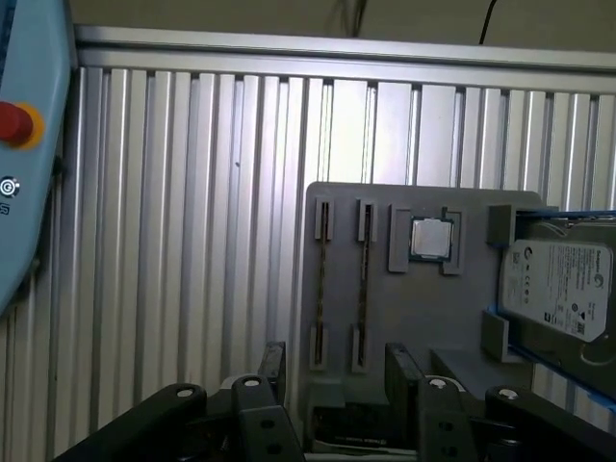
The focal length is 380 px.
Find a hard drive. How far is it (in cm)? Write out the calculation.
Pixel: (556, 300)
Opposite edges: (557, 213), (557, 370)
Apparent size = 370 − 213 = 157 px
Actual size ≈ 10.6 cm
Depth = focal length × actual size / apparent size = 380 × 10.6 / 157 = 25.7 cm
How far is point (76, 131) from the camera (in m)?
0.34
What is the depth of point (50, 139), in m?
0.30
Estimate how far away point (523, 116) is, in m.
0.33
